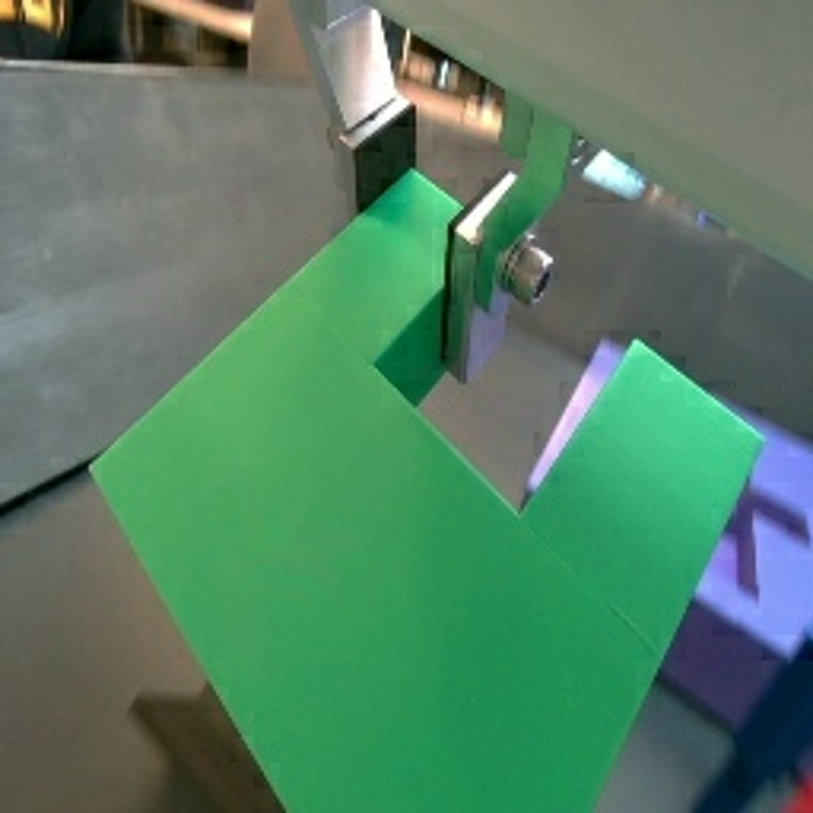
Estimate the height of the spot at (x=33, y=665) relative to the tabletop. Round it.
Its height is 0 in.

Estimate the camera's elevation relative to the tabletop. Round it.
It's 9 in up.

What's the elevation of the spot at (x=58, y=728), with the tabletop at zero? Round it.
Its height is 0 in.

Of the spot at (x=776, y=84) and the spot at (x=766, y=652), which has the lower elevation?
It's the spot at (x=766, y=652).

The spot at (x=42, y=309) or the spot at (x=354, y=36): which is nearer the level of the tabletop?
It's the spot at (x=42, y=309).

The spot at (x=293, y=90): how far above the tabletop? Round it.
It's 5 in up.

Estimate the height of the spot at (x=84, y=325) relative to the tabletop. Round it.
It's 2 in up.

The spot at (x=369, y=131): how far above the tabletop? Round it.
Its height is 8 in.

